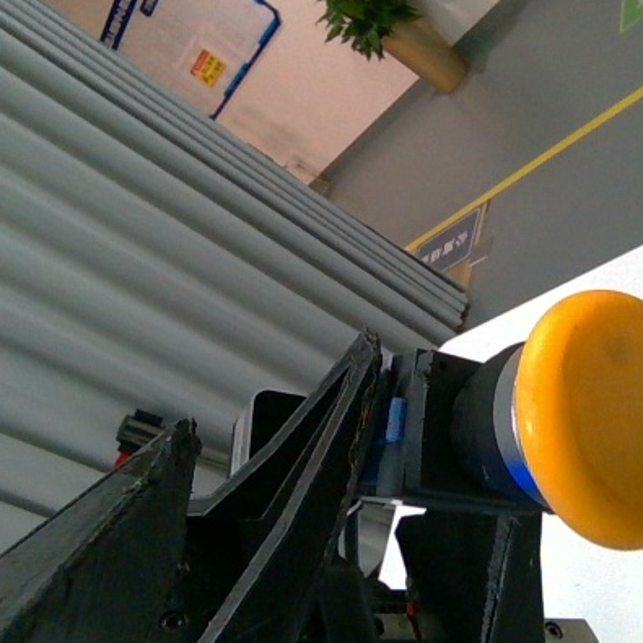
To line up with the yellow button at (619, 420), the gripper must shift right.
